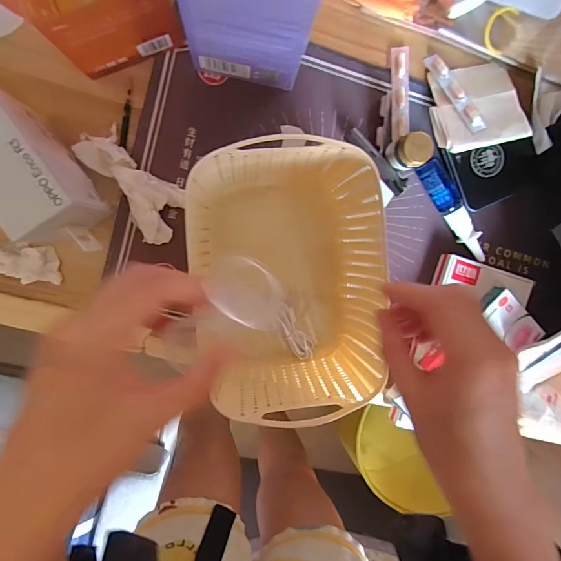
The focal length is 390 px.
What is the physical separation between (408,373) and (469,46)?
12.94 inches

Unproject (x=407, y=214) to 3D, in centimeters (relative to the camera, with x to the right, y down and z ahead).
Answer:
(13.0, -6.8, 40.3)

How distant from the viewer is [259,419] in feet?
1.015

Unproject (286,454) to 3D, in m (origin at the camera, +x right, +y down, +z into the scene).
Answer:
(0.013, 0.336, 0.755)

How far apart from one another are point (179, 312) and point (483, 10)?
1.325 feet

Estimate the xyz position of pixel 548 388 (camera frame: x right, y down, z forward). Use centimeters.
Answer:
(29.1, 11.7, 42.5)

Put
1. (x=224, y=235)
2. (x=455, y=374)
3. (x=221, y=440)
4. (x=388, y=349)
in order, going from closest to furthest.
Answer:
1. (x=455, y=374)
2. (x=388, y=349)
3. (x=224, y=235)
4. (x=221, y=440)

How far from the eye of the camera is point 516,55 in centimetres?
37.8

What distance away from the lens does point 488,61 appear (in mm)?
393

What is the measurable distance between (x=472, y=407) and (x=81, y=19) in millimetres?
350

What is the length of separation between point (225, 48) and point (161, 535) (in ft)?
1.687

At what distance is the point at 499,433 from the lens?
206 millimetres

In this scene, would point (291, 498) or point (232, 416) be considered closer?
point (232, 416)

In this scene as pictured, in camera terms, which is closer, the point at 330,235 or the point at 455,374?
the point at 455,374

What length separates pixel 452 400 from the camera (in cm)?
21.2

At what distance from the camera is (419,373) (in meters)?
0.227

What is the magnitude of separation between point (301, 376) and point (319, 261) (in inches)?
4.45

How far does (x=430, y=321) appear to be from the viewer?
224 mm

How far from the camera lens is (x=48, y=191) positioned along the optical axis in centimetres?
26.7

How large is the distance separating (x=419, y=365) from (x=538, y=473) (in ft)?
2.035

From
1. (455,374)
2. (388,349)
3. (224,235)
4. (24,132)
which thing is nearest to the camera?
(455,374)

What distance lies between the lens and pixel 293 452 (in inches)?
30.28

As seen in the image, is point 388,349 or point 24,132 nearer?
point 388,349
